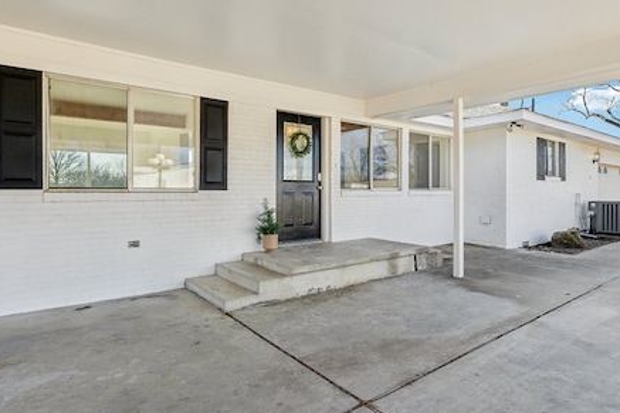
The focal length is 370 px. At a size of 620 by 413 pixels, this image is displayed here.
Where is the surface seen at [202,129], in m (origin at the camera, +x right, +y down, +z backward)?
(-1.40, -1.03, -5.03)

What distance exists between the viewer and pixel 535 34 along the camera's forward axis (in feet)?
11.3

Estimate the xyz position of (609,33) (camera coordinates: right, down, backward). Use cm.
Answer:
(300, -174, -332)

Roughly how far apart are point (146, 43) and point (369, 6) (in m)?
2.54

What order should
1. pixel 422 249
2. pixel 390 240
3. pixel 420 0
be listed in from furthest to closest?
1. pixel 390 240
2. pixel 422 249
3. pixel 420 0

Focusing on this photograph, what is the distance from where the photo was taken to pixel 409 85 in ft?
18.0

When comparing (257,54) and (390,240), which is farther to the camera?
(390,240)

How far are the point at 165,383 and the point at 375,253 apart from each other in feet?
10.8

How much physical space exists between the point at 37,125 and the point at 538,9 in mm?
5033

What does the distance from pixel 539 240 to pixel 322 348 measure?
24.8 feet

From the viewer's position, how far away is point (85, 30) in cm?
390

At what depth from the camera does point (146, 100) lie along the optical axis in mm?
4792

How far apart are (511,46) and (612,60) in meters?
1.00

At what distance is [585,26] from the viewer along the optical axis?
3212mm

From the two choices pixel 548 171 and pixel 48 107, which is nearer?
pixel 48 107

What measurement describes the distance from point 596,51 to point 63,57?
225 inches

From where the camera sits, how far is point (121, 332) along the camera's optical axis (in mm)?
3565

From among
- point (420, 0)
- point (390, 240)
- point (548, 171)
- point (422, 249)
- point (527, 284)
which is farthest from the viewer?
point (548, 171)

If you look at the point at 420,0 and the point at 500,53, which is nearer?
the point at 420,0

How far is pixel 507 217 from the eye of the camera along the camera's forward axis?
7.46 meters

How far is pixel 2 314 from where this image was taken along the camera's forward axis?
4.08 metres

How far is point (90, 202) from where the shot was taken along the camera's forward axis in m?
4.46

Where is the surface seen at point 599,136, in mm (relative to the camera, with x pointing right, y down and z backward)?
(7865, -1890, -9152)
